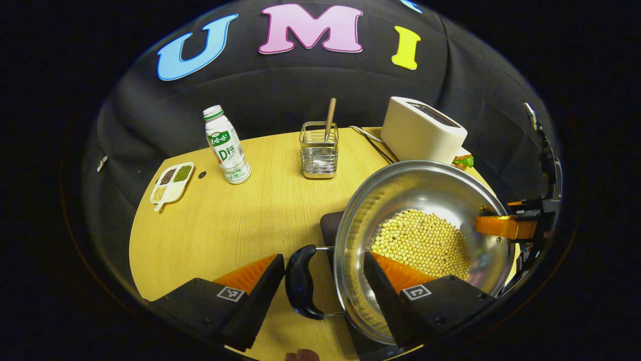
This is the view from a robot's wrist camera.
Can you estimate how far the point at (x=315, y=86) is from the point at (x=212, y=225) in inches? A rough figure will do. Approx. 22 in.
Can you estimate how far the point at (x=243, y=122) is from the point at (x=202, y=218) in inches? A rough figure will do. Approx. 16 in.
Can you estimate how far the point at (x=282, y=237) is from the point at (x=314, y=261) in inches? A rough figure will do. Approx. 3 in.
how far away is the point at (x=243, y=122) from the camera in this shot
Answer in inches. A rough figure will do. Approx. 20 in.
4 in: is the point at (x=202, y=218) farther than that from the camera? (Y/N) Y.
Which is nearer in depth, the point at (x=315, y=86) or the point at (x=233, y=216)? The point at (x=233, y=216).
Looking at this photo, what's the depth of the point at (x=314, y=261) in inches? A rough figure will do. Approx. 8 in.
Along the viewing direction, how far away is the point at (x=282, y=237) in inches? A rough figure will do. Approx. 10 in.
